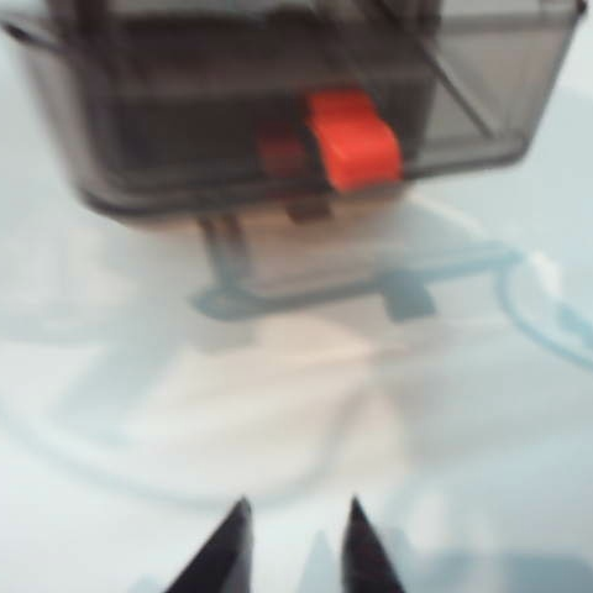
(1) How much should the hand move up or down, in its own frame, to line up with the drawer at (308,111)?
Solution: Up by 5.1 cm.
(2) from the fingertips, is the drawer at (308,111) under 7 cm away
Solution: No.
